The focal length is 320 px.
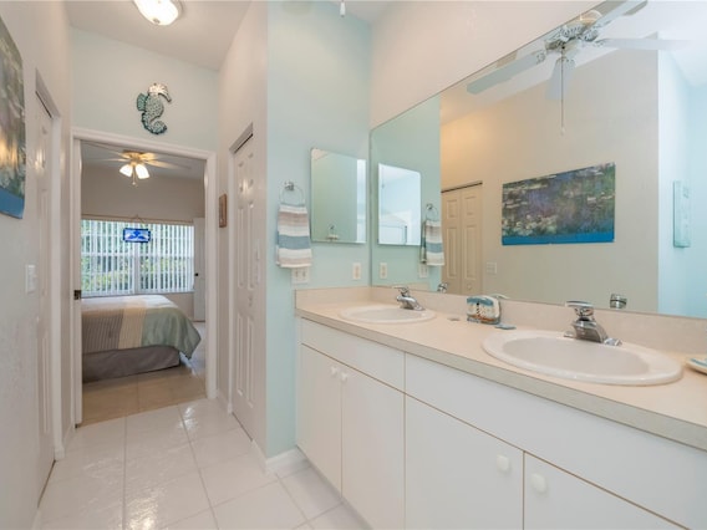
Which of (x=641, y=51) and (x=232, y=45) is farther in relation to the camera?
(x=232, y=45)

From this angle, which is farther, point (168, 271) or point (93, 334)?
point (168, 271)

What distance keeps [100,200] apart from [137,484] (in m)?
5.31

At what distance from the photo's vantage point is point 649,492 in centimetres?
59

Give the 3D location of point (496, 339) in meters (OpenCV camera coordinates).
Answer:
(0.47, 0.25, 1.05)

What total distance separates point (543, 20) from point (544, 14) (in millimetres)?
21

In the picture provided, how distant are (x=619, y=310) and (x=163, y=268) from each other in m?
6.82

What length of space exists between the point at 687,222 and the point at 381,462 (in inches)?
51.1

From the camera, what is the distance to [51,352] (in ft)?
6.12

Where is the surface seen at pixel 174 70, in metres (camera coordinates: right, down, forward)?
(-1.43, -1.56, 2.56)

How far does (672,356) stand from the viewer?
36.0 inches

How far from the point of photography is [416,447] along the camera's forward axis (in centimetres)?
107

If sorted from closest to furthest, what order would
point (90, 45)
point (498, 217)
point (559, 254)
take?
point (559, 254) < point (498, 217) < point (90, 45)

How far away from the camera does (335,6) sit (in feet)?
6.52

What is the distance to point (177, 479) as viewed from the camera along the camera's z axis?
1731mm

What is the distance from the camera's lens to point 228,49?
95.6 inches

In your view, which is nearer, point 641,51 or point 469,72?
point 641,51

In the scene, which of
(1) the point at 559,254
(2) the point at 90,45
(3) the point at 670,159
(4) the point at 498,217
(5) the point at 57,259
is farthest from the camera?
(2) the point at 90,45

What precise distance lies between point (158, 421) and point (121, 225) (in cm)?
472

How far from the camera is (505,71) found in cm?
140

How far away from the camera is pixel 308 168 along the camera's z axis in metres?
1.89

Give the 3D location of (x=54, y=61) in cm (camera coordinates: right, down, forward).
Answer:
(-161, -110, 173)

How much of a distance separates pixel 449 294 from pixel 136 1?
2374mm
